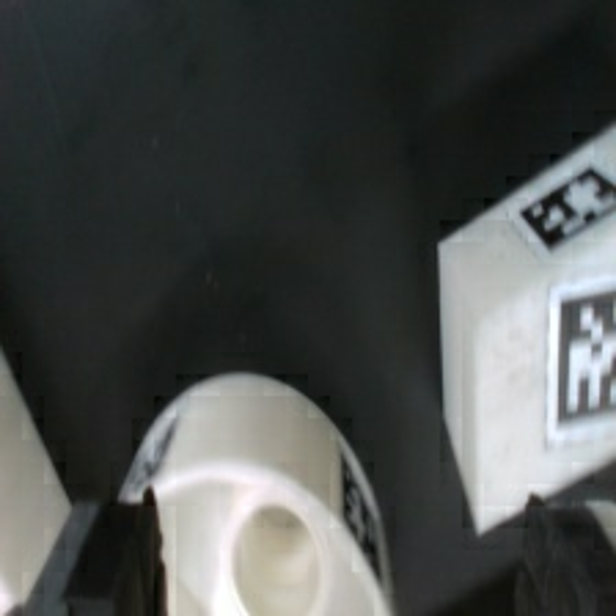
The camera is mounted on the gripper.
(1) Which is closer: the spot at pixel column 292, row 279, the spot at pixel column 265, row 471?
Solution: The spot at pixel column 265, row 471.
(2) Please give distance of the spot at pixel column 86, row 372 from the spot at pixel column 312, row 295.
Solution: 8.0 cm.
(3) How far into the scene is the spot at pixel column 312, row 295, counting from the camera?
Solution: 14.2 cm.
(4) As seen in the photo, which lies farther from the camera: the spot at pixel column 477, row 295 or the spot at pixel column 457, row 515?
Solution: The spot at pixel column 457, row 515.
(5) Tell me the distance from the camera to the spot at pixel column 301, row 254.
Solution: 13.9 cm.
